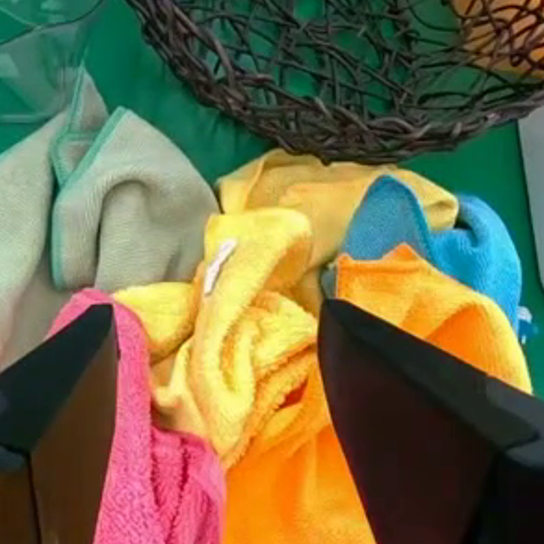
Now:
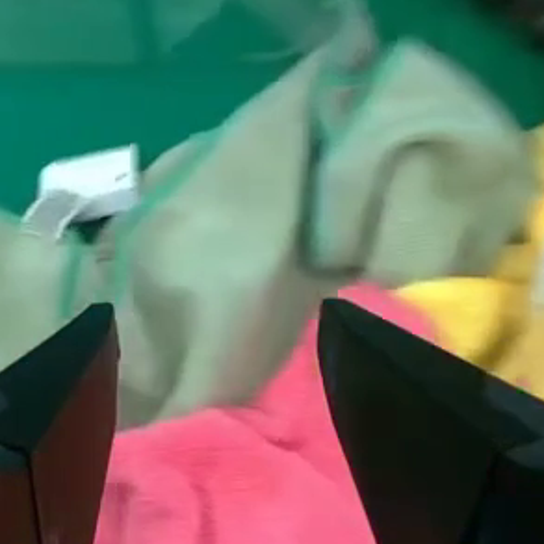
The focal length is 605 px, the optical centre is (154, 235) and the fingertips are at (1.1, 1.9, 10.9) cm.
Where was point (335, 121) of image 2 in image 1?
[69, 168]
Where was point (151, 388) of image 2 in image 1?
out of view
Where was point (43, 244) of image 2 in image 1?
out of view
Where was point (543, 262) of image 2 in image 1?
[208, 264]
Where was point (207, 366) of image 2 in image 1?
out of view
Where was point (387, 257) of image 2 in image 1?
[106, 270]
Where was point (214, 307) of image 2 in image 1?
out of view
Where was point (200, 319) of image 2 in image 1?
out of view
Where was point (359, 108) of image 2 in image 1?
[86, 158]
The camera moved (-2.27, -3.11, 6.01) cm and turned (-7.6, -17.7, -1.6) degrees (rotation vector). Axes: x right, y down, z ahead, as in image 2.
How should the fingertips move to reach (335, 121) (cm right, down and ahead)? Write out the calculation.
Match in image 1: (69, 168)
Lens distortion: small
Without the rotation = (69, 168) rotated by (7.6, 17.7, 1.6) degrees = (261, 84)
Parallax in x = 261 − 335 = -74 px
Pixels from centre = 261 − 154 = 107 px
Depth = (focal length × move right − pixels from centre × move ahead) / parallax = (605 × (-2.27) − 107 × 6.01) / (-74) = (-1373.35 − 643.07) / (-74) = -2016.42 / (-74) = 27.2 cm
Right of the camera = (x − centre x) × depth / focal length = (335 − 154) × 27.2 / 605 = 8.1 cm
Down from the camera = (y − centre y) × depth / focal length = (121 − 235) × 27.2 / 605 = -5.1 cm
From the fingertips = (right, down, depth) − fingertips = (8.1, -5.1, 27.2) − (1.1, 1.9, 10.9) = (7.0, -7.0, 16.3) cm
Between the fingers? no
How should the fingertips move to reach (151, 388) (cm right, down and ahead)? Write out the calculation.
Match in image 1: out of view, so can't triangulate
Depth ≈ 24.5 cm
Right of the camera = (x − centre x) × depth / focal length = (151 − 154) × 24.5 / 605 = -0.1 cm
Down from the camera = (y − centre y) × depth / focal length = (388 − 235) × 24.5 / 605 = 6.2 cm
From the fingertips = (right, down, depth) − fingertips = (-0.1, 6.2, 24.5) − (1.1, 1.9, 10.9) = (-1.2, 4.3, 13.6) cm
Between the fingers? no
